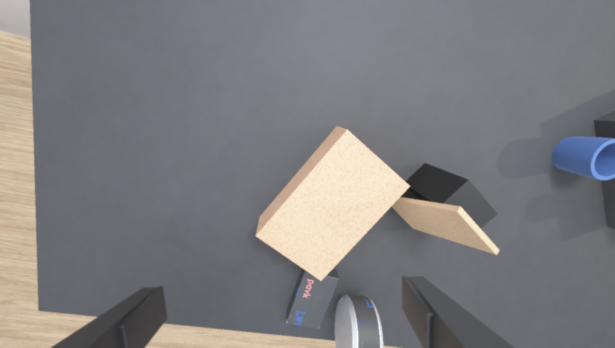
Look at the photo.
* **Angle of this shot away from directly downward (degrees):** 15
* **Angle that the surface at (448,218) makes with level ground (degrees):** 72
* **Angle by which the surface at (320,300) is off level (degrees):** 0
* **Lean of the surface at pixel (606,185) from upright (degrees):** 0
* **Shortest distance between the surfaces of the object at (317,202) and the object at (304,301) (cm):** 1
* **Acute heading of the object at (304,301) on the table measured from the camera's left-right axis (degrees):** 72
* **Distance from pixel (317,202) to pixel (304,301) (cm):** 15
